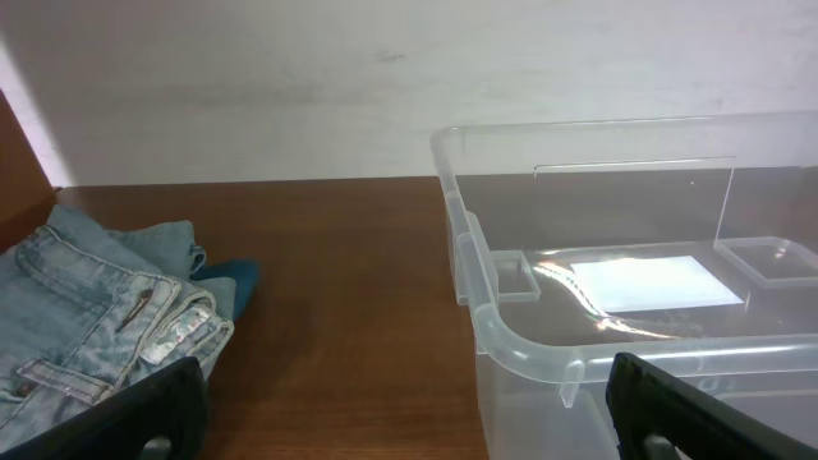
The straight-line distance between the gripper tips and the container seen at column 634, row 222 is 40.1 cm.
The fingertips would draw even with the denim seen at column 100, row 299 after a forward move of 15.1 cm.
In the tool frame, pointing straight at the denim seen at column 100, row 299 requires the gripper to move down.
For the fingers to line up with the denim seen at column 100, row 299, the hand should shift 20.4 cm to the left.
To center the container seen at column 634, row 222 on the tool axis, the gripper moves 22.7 cm to the right and 10.6 cm down.
